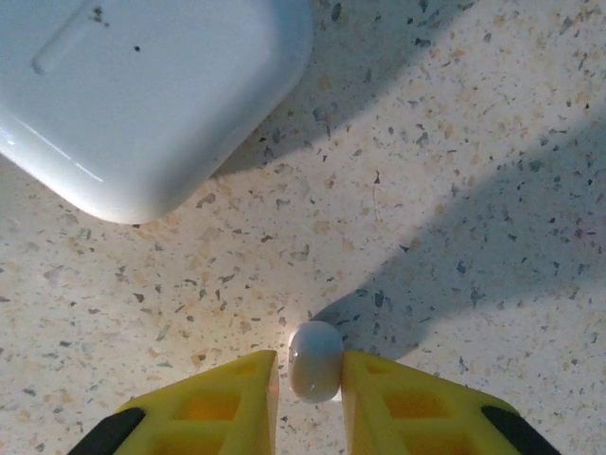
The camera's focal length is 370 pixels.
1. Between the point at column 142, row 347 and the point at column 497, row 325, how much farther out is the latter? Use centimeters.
2.3 centimeters
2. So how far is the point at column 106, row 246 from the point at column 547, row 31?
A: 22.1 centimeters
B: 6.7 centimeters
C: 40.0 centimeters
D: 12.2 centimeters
D
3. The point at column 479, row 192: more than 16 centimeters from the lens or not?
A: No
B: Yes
A
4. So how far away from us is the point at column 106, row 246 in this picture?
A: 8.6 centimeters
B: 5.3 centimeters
A
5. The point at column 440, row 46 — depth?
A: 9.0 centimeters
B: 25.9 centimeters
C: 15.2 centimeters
A
